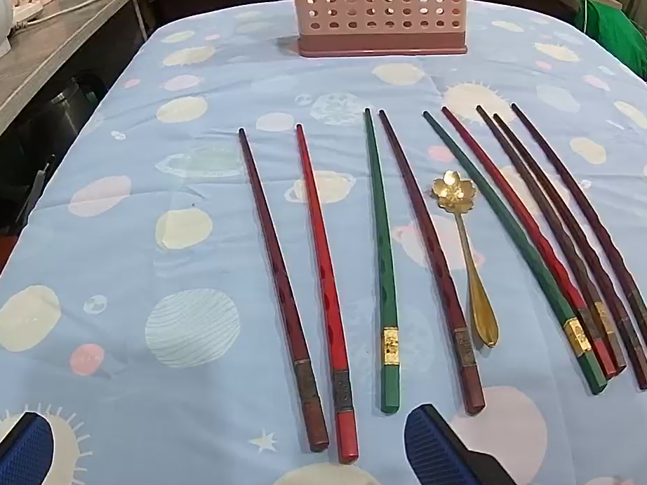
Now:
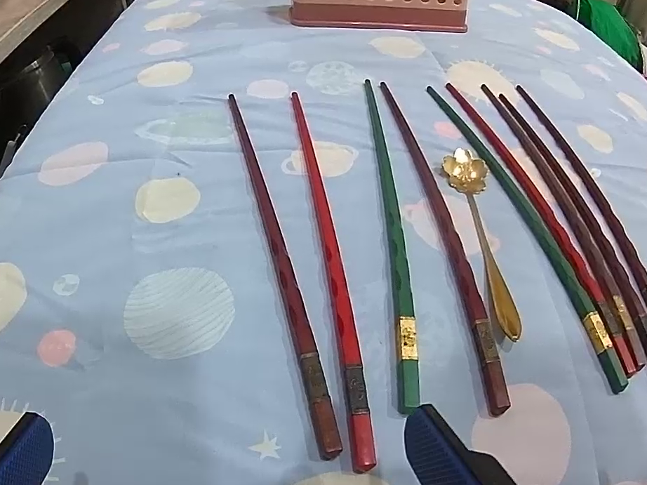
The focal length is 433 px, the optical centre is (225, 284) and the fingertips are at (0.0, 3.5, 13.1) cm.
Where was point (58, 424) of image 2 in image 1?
[87, 424]
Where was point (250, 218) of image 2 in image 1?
[255, 244]
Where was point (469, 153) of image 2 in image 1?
[458, 174]
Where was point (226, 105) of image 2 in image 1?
[236, 139]
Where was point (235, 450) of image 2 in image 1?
[237, 444]
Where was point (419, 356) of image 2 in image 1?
[401, 362]
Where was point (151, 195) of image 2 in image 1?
[169, 225]
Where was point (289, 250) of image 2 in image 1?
[288, 270]
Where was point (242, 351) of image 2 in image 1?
[246, 361]
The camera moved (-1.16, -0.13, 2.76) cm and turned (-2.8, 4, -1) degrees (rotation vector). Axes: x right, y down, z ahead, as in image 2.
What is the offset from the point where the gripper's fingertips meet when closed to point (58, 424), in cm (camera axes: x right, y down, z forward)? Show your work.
Match in image 1: (87, 424)
Lens distortion: large, but it has little effect on this depth
With the camera's turn undone = (87, 424) rotated by (2.8, -4, 1) degrees = (53, 401)
Parallax in y = 401 - 424 = -23 px
Pixels from centre = 401 - 284 = 117 px
Depth = (focal length × move down - pixels from centre × move ahead) / parallax = (433 × (-0.13) - 117 × 2.76) / (-23) = (-56.29 - 322.92) / (-23) = -379.21 / (-23) = 16.5 cm
Right of the camera ≈ -7.0 cm
Down from the camera ≈ 5.9 cm
From the fingertips = (right, down, depth) - fingertips = (-7.0, 5.9, 16.5) - (0.0, 3.5, 13.1) = (-7.0, 2.4, 3.4) cm
Between the fingers? no
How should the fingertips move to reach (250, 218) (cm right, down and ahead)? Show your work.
Match in image 1: (255, 244)
Lens distortion: small
With the camera's turn undone = (255, 244) rotated by (2.8, -4, 1) degrees = (226, 223)
Parallax in x = 226 - 250 = -24 px
Pixels from centre = 226 - 225 = 1 px
Depth = (focal length × move right - pixels from centre × move ahead) / parallax = (433 × (-1.16) - 1 × 2.76) / (-24) = (-502.28 - 2.76) / (-24) = -505.04 / (-24) = 21.0 cm
Right of the camera = (x - centre x) × depth / focal length = (250 - 225) × 21.0 / 433 = 1.2 cm
Down from the camera = (y - centre y) × depth / focal length = (218 - 284) × 21.0 / 433 = -3.2 cm
From the fingertips = (right, down, depth) - fingertips = (1.2, -3.2, 21.0) - (0.0, 3.5, 13.1) = (1.2, -6.7, 7.9) cm
Between the fingers? no
